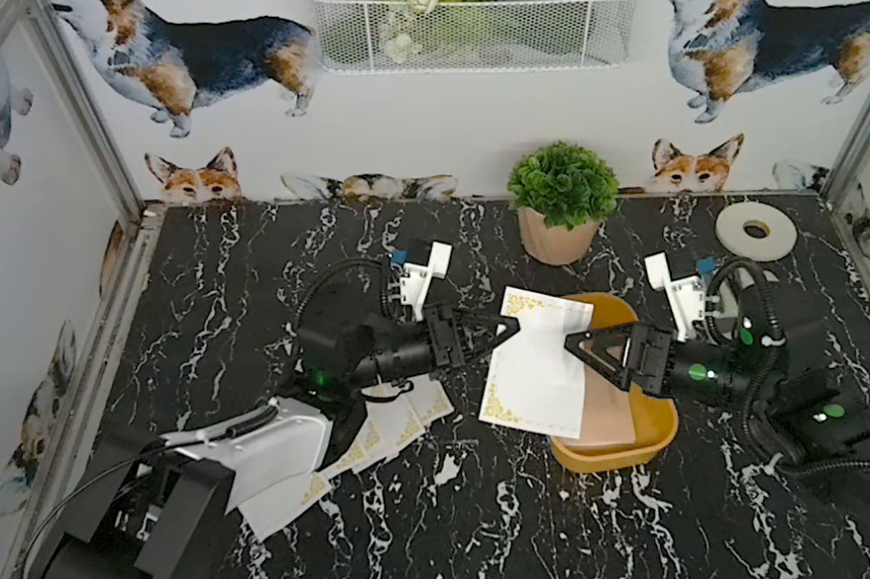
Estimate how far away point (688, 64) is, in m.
1.089
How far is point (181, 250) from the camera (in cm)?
118.8
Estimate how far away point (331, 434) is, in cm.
67.6
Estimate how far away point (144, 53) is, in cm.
105.2
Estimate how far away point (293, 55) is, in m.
1.061
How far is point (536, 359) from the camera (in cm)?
78.4
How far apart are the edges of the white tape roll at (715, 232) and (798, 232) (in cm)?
13.0
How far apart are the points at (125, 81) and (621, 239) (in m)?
0.792
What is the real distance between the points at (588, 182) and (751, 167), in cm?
40.0
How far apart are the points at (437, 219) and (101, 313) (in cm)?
54.8
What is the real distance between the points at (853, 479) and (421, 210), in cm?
80.6
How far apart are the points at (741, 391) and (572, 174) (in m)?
0.444
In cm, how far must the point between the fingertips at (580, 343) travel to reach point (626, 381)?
9.7
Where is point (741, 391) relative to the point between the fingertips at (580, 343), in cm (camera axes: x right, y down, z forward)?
12.8, 3.2, -10.2
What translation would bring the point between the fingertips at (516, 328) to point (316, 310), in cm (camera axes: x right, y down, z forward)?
-19.3, -2.5, -10.4
